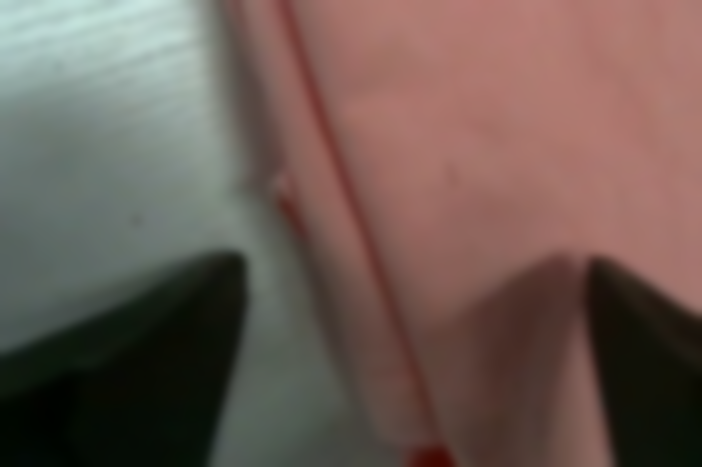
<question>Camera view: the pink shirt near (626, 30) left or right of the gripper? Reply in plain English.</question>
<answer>Relative to the end effector, the pink shirt near (626, 30) falls on the right.</answer>
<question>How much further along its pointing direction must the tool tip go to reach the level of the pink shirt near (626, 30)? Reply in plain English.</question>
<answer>Along the tool axis, the pink shirt near (626, 30) sits beyond the tool tip by 0.05 m.</answer>
